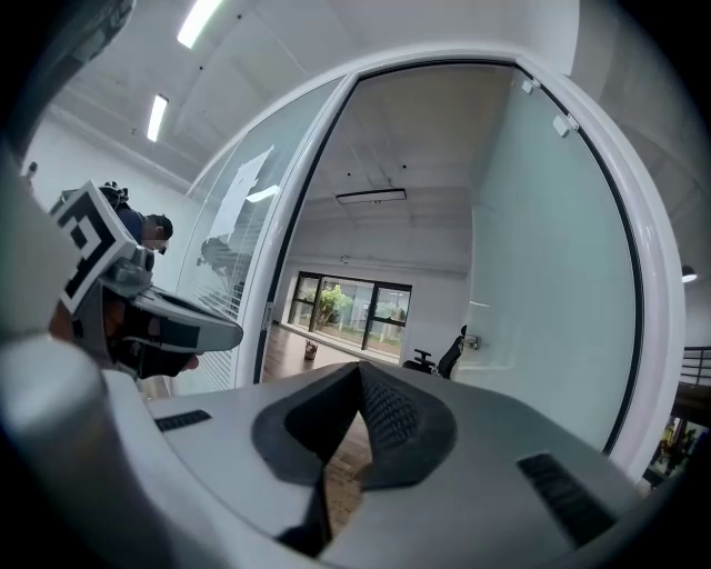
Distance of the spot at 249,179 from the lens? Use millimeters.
641 mm.
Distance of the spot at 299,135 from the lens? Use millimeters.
547 mm.
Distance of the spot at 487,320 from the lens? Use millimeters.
766 mm.
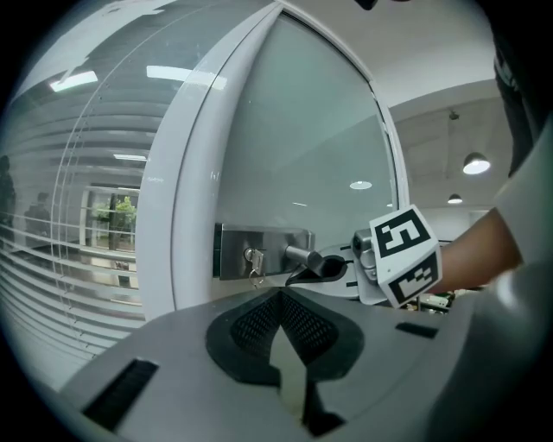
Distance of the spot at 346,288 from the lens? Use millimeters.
153 mm.
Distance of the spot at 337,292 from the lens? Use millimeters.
155 mm.
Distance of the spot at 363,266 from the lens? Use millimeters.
152 mm.
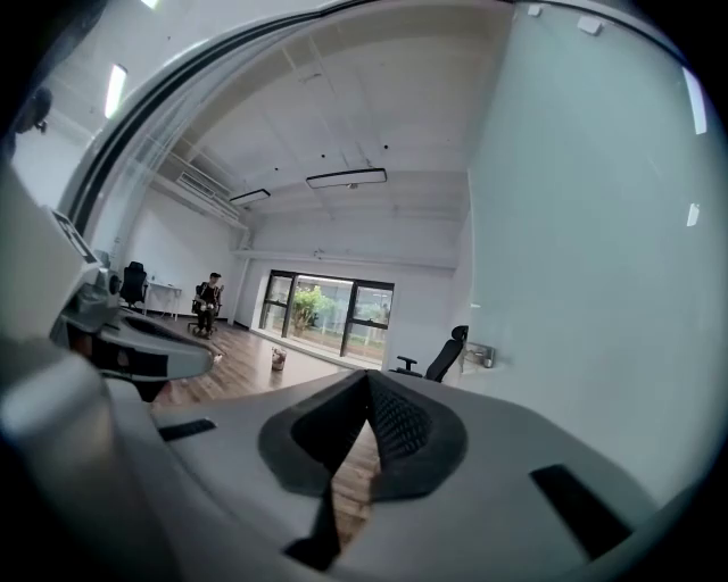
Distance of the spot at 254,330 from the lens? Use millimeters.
4166 mm.
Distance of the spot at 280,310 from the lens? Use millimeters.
4406 mm.
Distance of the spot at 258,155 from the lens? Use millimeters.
2402 mm.
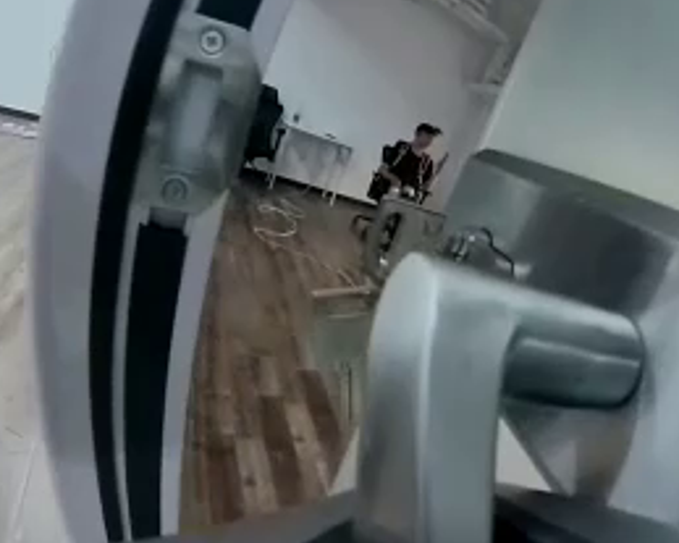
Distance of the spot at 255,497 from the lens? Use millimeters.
1137 mm.
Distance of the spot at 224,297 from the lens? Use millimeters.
2210 mm.
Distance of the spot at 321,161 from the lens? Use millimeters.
5018 mm.
